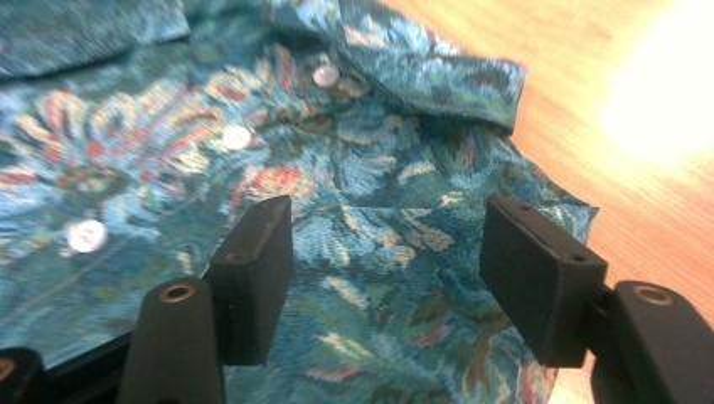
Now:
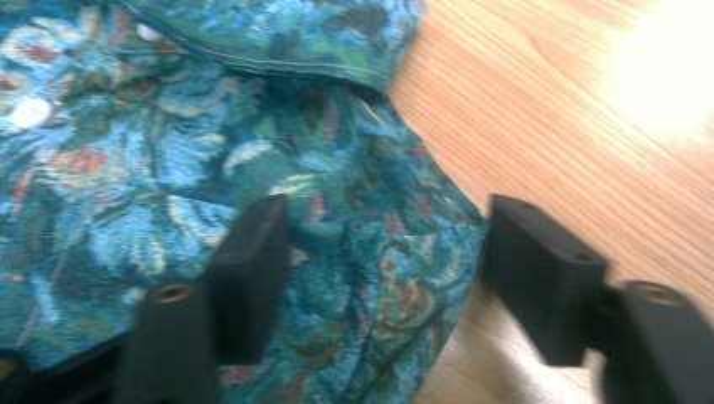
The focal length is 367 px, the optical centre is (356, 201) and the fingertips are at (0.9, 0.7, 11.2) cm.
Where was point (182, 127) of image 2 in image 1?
[359, 151]
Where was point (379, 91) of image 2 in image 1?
[509, 130]
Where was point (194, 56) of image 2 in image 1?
[364, 99]
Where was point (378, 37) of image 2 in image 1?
[506, 92]
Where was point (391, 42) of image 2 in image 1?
[514, 96]
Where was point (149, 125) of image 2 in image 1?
[332, 149]
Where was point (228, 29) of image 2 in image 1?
[399, 82]
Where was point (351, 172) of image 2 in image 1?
[487, 189]
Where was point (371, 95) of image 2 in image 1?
[501, 133]
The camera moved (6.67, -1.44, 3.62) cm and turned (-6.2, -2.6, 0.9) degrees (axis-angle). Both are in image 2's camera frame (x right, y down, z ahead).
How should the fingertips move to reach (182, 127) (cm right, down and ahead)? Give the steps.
Same point in image 1: (359, 151)
Lens distortion: small
Without the rotation = (359, 151) rotated by (6.2, 2.6, -0.9) degrees = (375, 110)
Shift in x = 375 - 182 = 193 px
Pixels from centre = 375 - 356 = 19 px
Depth = (focal length × move right - pixels from centre × move ahead) / shift = (367 × 6.67 - 19 × 3.62) / 193 = (2447.89 - 68.78) / 193 = 2379.11 / 193 = 12.3 cm
Right of the camera = (x - centre x) × depth / focal length = (182 - 356) × 12.3 / 367 = -5.8 cm
Down from the camera = (y - centre y) × depth / focal length = (127 - 201) × 12.3 / 367 = -2.5 cm
From the fingertips = (right, down, depth) - fingertips = (-5.8, -2.5, 12.3) - (0.9, 0.7, 11.2) = (-6.7, -3.2, 1.1) cm
Between the fingers? no
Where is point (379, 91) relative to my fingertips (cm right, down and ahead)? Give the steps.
Same point in image 1: (509, 130)
Lens distortion: small
Without the rotation = (509, 130) rotated by (6.2, 2.6, -0.9) degrees = (532, 83)
Shift in x = 532 - 379 = 153 px
Pixels from centre = 532 - 356 = 176 px
Depth = (focal length × move right - pixels from centre × move ahead) / shift = (367 × 6.67 - 176 × 3.62) / 153 = (2447.89 - 637.12) / 153 = 1810.77 / 153 = 11.8 cm
Right of the camera = (x - centre x) × depth / focal length = (379 - 356) × 11.8 / 367 = 0.7 cm
Down from the camera = (y - centre y) × depth / focal length = (91 - 201) × 11.8 / 367 = -3.5 cm
From the fingertips = (right, down, depth) - fingertips = (0.7, -3.5, 11.8) - (0.9, 0.7, 11.2) = (-0.2, -4.2, 0.6) cm
Between the fingers? no
